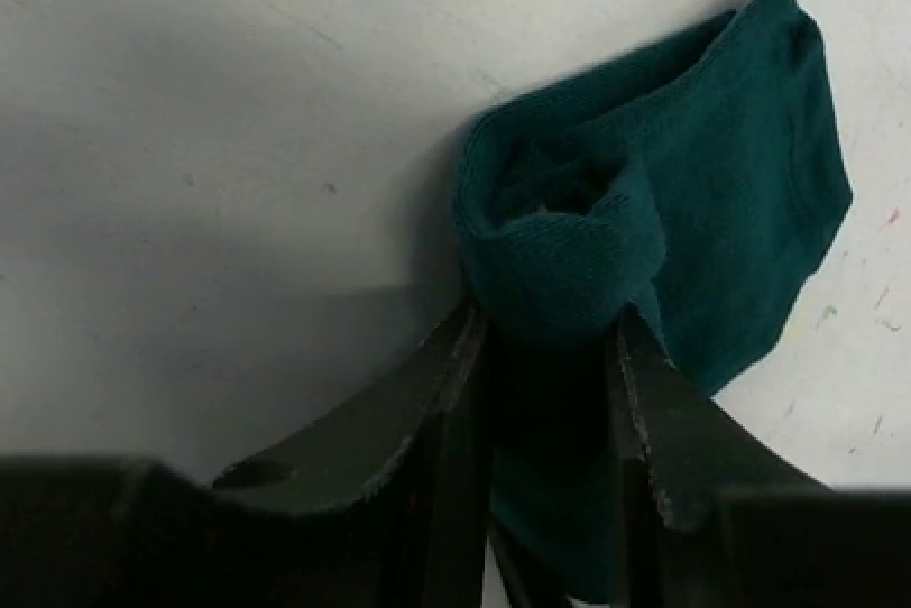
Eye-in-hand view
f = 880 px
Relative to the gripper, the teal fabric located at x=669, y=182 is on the right.
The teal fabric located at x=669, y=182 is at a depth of 7 inches.
